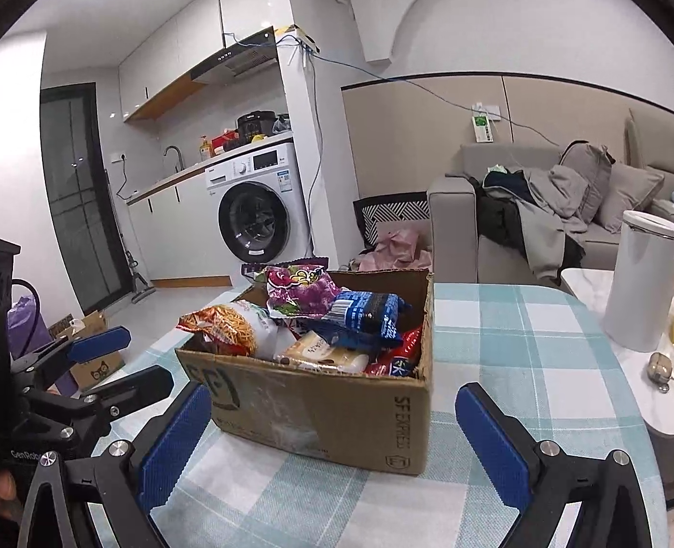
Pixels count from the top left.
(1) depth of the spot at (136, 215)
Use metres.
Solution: 2.516 metres
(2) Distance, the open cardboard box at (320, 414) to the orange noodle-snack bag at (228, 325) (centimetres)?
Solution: 9.7 centimetres
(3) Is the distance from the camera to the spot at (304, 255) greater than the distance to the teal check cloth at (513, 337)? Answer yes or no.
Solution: Yes
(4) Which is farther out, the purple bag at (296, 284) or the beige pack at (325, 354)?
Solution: The purple bag
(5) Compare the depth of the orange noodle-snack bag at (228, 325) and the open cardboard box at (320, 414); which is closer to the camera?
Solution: The open cardboard box
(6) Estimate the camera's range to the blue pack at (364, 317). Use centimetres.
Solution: 20.5 centimetres
